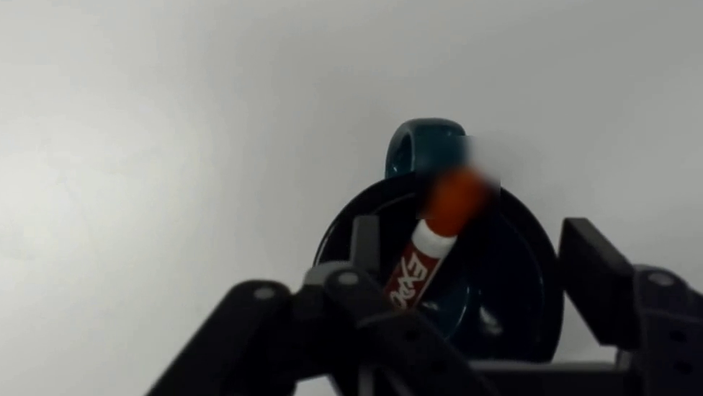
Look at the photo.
the spot at <689, 332> depth value: 95 mm.
distant one of the side handle at pixel <438, 146>, the spot at <14, 27>: The spot at <14, 27>.
nearer of the slim red marker at pixel <431, 240> and the spot at <251, 37>: The slim red marker at pixel <431, 240>.
depth at the spot at <75, 271>: 275 mm.
distance from camera to the spot at <44, 332>: 270 mm.
distance from camera to the spot at <457, 317>: 279 mm.
the spot at <499, 174> distance to camera: 312 mm.
